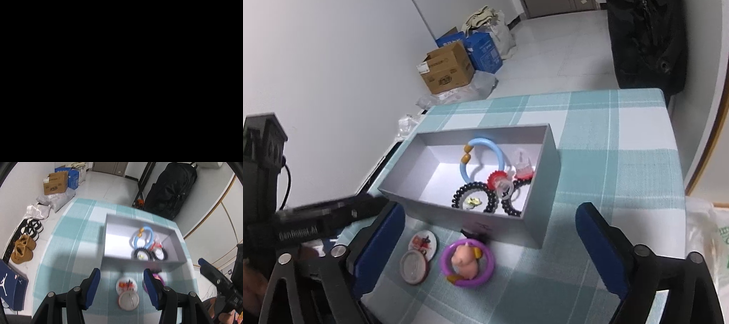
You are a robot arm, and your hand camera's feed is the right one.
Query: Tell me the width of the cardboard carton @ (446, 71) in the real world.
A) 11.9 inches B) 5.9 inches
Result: A)
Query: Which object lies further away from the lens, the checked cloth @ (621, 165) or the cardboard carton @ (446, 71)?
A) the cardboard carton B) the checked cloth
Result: A)
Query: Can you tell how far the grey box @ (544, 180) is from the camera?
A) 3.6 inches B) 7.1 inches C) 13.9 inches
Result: B)
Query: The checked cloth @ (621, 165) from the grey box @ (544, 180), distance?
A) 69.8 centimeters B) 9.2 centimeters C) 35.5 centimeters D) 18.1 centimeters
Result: B)
